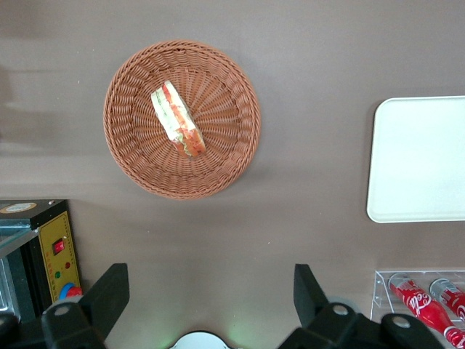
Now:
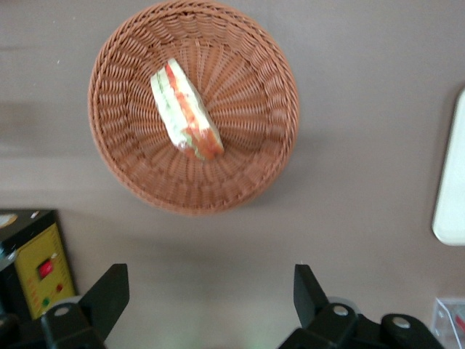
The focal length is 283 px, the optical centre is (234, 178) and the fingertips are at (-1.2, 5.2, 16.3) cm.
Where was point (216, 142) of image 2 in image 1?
[200, 141]
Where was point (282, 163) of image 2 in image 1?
[249, 158]
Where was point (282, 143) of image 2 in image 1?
[249, 143]
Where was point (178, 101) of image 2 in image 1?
[172, 110]
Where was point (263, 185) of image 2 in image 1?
[235, 175]
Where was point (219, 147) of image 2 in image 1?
[202, 145]
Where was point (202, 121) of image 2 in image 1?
[190, 124]
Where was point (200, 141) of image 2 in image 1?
[189, 139]
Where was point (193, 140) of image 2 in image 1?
[183, 138]
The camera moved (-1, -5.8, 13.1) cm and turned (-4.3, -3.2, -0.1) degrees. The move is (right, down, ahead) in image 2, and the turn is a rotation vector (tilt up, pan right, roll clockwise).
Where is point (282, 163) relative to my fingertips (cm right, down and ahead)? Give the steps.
Match in image 1: (249, 158)
Lens distortion: small
With the camera's turn undone = (249, 158) rotated by (4.3, 3.2, 0.1) degrees = (265, 136)
Parallax in y = 136 − 163 = -27 px
Pixels from centre = 136 − 178 = -42 px
Depth = (focal length × move down − pixels from centre × move ahead) / parallax = (283 × (-5.8) − (-42) × 13.1) / (-27) = (-1641.4 − (-550.2)) / (-27) = -1091.2 / (-27) = 40.4 cm
Right of the camera = (x − centre x) × depth / focal length = (282 − 234) × 40.4 / 283 = 6.9 cm
Down from the camera = (y − centre y) × depth / focal length = (163 − 178) × 40.4 / 283 = -2.1 cm
Offset = (right, down, depth) − fingertips = (6.9, -2.1, 40.4) − (-1.2, 5.2, 16.3) = (8.1, -7.3, 24.1) cm
If I closed now, would that point be between the fingertips? no
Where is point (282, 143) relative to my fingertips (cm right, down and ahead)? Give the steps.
Match in image 1: (249, 143)
Lens distortion: small
With the camera's turn undone = (249, 143) rotated by (4.3, 3.2, 0.1) degrees = (265, 121)
Parallax in y = 121 − 143 = -22 px
Pixels from centre = 121 − 178 = -57 px
Depth = (focal length × move down − pixels from centre × move ahead) / parallax = (283 × (-5.8) − (-57) × 13.1) / (-22) = (-1641.4 − (-746.7)) / (-22) = -894.7 / (-22) = 40.7 cm
Right of the camera = (x − centre x) × depth / focal length = (282 − 234) × 40.7 / 283 = 6.9 cm
Down from the camera = (y − centre y) × depth / focal length = (143 − 178) × 40.7 / 283 = -5.0 cm
Offset = (right, down, depth) − fingertips = (6.9, -5.0, 40.7) − (-1.2, 5.2, 16.3) = (8.1, -10.2, 24.4) cm
If I closed now, would that point be between the fingertips? no
